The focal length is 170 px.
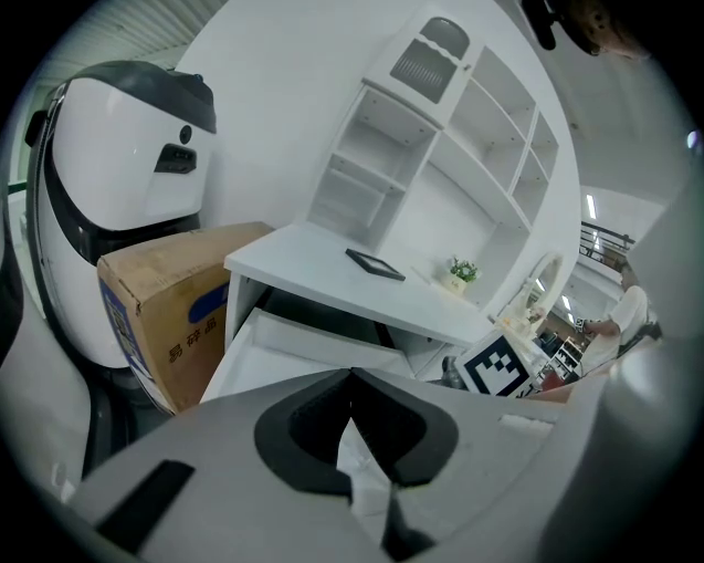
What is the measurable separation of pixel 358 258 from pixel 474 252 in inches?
34.15

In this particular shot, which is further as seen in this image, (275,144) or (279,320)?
(275,144)

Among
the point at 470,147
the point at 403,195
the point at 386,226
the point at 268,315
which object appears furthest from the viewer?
the point at 470,147

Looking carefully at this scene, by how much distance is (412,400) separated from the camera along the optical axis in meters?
0.063

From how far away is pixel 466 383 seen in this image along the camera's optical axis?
120mm

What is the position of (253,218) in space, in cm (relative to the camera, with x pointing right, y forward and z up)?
(-45.1, 67.5, 29.1)

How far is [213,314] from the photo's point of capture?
12.64 inches

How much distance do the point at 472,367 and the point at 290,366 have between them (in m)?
0.298

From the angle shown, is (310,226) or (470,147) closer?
(310,226)

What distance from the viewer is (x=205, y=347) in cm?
31.7

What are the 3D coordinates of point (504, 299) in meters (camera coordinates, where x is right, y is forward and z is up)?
(1.265, 1.099, -0.145)

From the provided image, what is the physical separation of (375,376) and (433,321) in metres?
0.248

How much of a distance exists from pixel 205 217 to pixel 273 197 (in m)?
0.385

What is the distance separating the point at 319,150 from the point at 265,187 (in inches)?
11.07

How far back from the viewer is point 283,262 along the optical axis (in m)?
0.229

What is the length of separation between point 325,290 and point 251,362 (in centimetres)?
20.8

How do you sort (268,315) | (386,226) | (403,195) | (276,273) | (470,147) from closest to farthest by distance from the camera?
(276,273)
(268,315)
(403,195)
(386,226)
(470,147)

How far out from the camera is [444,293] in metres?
0.663

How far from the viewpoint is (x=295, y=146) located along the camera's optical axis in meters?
0.571

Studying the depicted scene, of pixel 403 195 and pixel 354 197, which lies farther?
pixel 354 197

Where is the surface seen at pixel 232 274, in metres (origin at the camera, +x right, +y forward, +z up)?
(-0.157, 0.192, 0.009)

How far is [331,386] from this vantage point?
0.081 meters

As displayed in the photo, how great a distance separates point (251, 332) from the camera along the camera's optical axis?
25.3 centimetres
